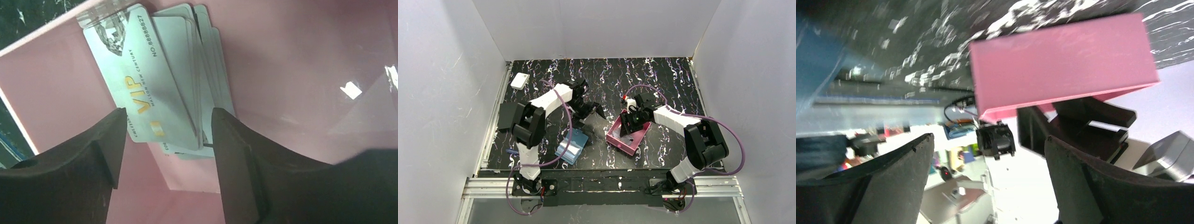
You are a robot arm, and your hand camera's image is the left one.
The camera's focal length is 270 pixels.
Is the pink tray at column 313, row 18 found on the right side of the jaws from the camera's view? yes
